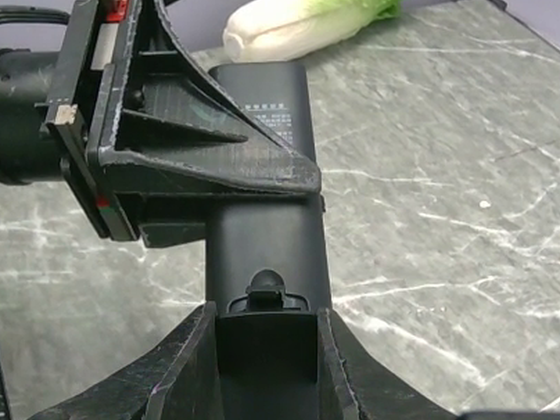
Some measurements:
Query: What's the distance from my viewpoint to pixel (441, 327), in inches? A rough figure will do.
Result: 17
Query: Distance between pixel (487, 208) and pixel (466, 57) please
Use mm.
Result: 258
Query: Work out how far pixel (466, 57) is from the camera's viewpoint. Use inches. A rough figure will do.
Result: 27
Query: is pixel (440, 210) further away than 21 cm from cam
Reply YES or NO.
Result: YES
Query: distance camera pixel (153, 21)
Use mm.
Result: 250
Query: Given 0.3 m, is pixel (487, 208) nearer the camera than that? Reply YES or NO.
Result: NO
